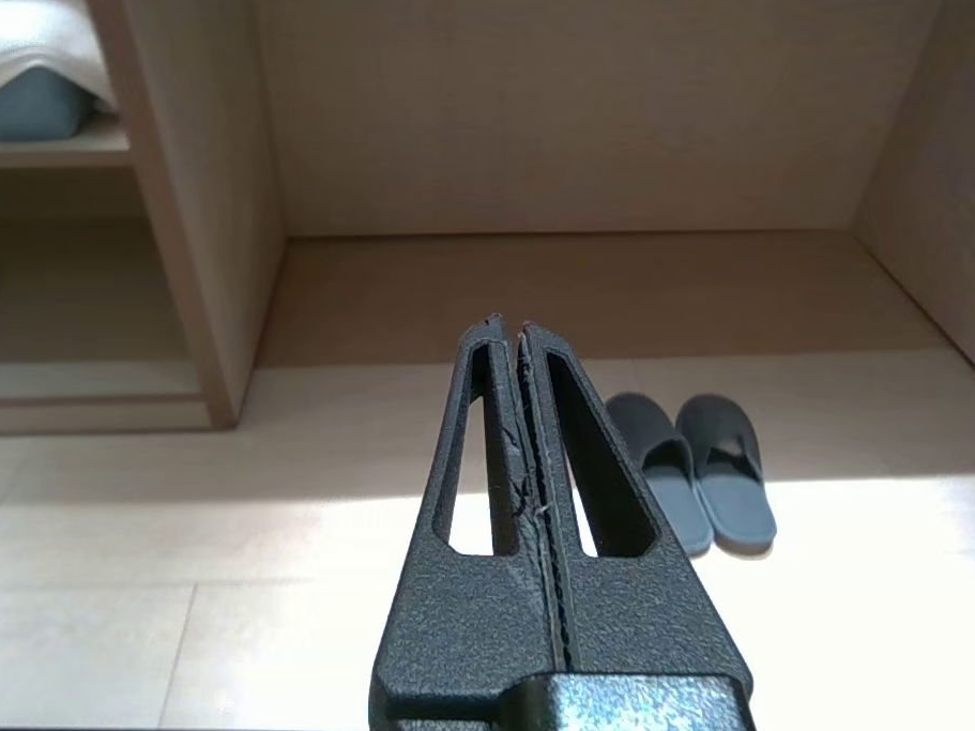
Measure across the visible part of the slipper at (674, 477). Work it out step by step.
Real size ≈ 24.5 cm
Edge pixels: (626, 393), (711, 543)
Size in the image = √((711 − 626)² + (543 − 393)²) = 172 px
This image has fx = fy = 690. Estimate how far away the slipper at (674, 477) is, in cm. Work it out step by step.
Distance from the camera = focal length × real size ÷ size in the image = 690 × 24.5 ÷ 172 = 98.3 cm
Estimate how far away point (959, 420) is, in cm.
102.9
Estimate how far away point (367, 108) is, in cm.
123.7
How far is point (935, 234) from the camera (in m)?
1.185
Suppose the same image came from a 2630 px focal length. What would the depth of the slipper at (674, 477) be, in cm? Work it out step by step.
Distance from the camera = focal length × real size ÷ size in the image = 2630 × 24.5 ÷ 172 = 374.6 cm
